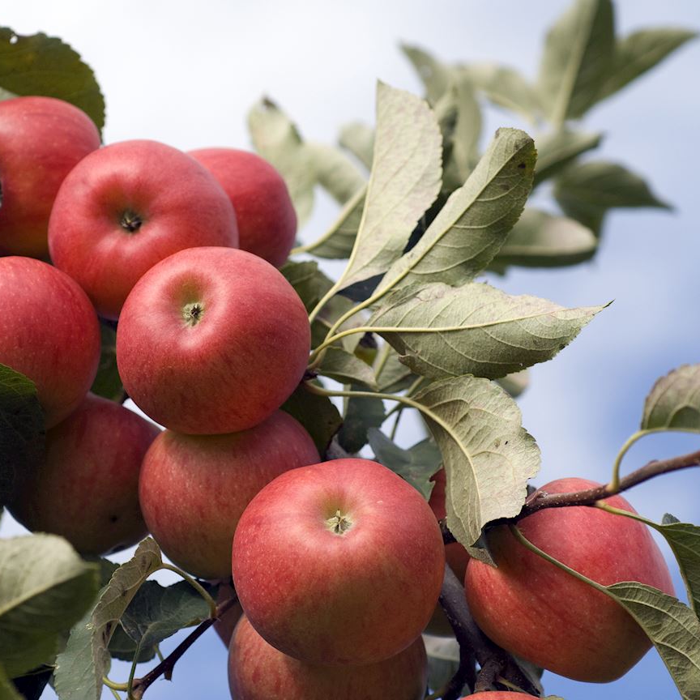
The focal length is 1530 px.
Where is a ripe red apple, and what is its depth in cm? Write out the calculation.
Position in the image: (339, 562)
Opposite edges: (234, 549), (442, 577)
Size in pixels = √((442 - 234)² + (577 - 549)²) = 210 px
Actual size ≈ 6.6 cm
Depth = focal length · actual size / size in pixels = 1530 · 6.6 / 210 = 48.1 cm
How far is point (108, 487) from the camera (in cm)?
56.3
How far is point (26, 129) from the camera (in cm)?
58.9
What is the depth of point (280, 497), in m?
0.491
